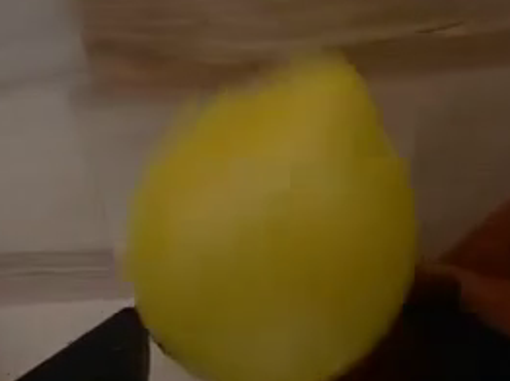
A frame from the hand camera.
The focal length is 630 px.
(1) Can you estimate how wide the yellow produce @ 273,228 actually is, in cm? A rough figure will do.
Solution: 5 cm
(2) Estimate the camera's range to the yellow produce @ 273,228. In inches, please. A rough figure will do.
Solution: 4 in
